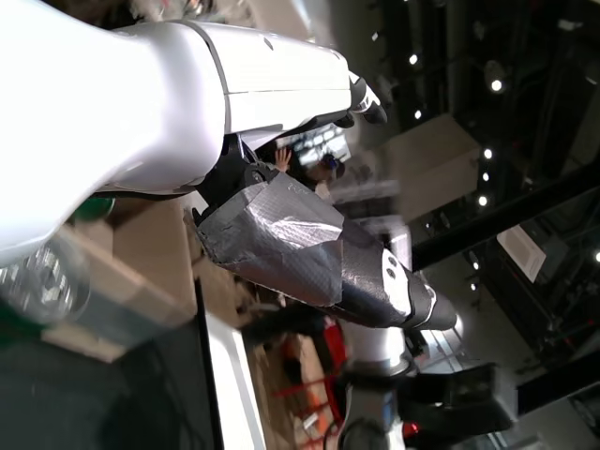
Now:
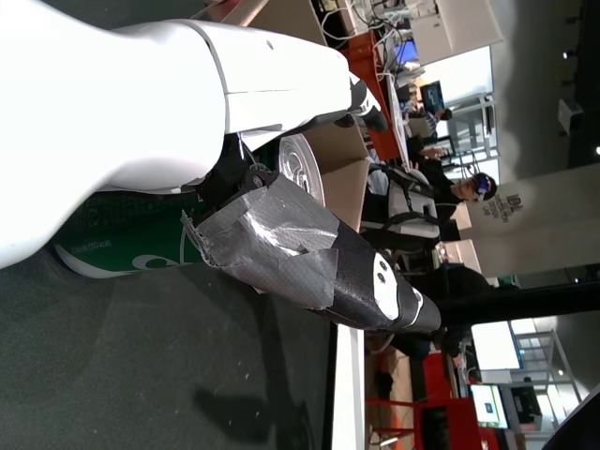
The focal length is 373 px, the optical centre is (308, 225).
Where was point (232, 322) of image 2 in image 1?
[76, 412]
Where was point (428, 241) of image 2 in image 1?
hidden
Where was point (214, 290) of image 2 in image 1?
[43, 389]
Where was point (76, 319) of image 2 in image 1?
out of view
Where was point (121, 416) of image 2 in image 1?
out of view
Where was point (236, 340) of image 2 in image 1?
[87, 428]
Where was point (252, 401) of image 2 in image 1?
out of view
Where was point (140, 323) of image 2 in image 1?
out of view
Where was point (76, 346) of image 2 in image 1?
out of view
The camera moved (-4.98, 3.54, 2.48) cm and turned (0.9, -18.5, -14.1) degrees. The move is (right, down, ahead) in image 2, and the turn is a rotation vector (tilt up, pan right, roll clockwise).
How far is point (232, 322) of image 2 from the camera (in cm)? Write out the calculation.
In image 1: (76, 412)
Lens distortion: small
Without the rotation = (76, 412) rotated by (-0.9, 18.5, 14.1) degrees = (185, 352)
Parallax in x = 185 - 232 = -47 px
Pixels from centre = 185 - 308 = -123 px
Depth = (focal length * move right - pixels from centre * move ahead) / parallax = (373 * (-4.98) - (-123) * 2.48) / (-47) = (-1857.54 - (-305.04)) / (-47) = -1552.5 / (-47) = 33.0 cm
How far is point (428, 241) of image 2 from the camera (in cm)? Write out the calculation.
In image 1: hidden, so can't triangulate
Depth ~ 186.4 cm
